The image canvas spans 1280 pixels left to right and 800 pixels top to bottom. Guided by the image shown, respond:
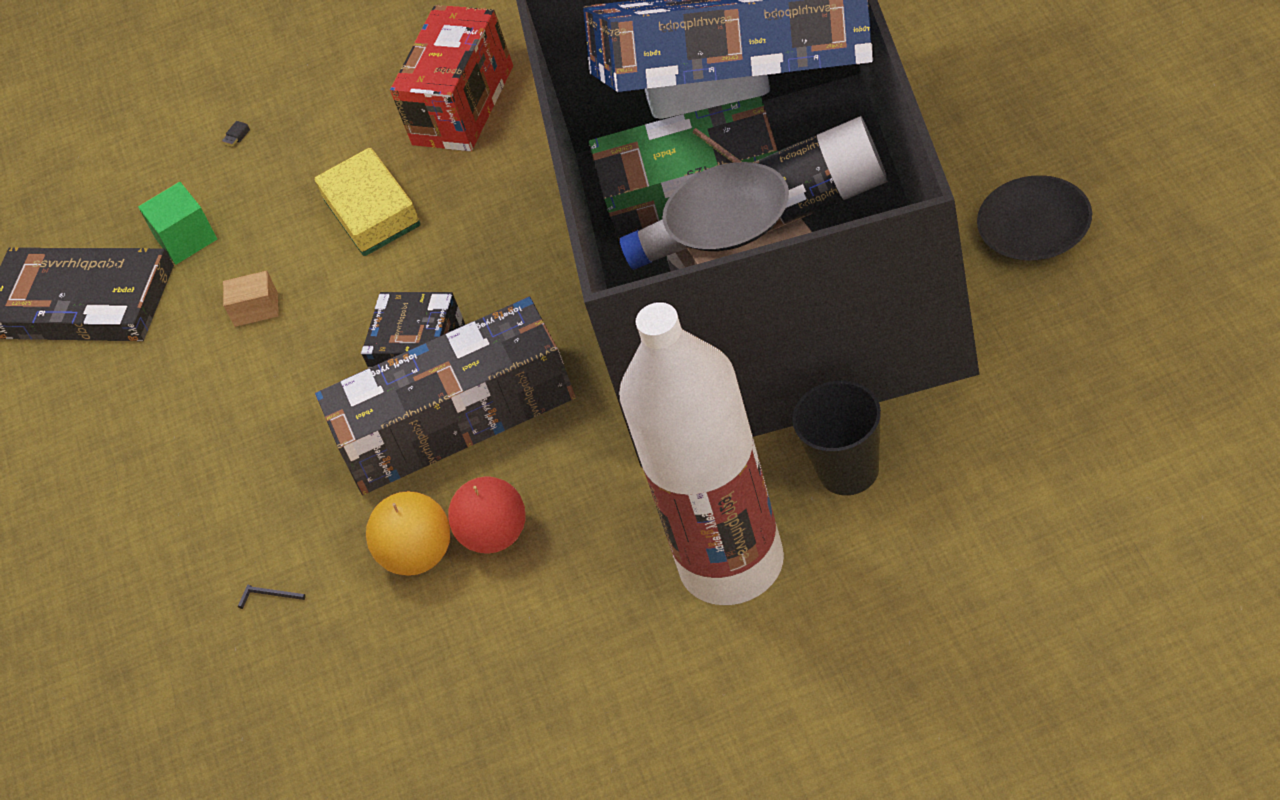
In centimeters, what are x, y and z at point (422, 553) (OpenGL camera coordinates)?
(-18.1, -12.8, -190.9)

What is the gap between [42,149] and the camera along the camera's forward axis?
239.1 centimetres

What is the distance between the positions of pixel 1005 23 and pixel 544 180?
470 millimetres

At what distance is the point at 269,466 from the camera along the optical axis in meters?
2.06

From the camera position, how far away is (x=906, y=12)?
2253mm

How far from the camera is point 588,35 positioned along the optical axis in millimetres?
2012

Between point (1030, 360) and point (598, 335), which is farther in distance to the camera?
point (1030, 360)

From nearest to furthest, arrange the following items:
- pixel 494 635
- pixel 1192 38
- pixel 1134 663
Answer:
pixel 1134 663 → pixel 494 635 → pixel 1192 38

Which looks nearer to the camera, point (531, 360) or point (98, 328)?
point (531, 360)

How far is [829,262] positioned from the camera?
181.9 centimetres

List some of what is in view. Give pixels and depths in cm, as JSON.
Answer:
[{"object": "bottle", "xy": [700, 461], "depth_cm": 171.7}]

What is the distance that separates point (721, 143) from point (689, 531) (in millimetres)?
432

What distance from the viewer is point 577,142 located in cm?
221.1

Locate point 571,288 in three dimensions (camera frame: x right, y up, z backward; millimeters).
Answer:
(-63, 103, -2117)

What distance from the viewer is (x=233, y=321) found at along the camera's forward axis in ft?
7.11

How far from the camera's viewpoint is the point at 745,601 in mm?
1864

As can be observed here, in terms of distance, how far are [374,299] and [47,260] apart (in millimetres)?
343

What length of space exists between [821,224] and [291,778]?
69.1cm
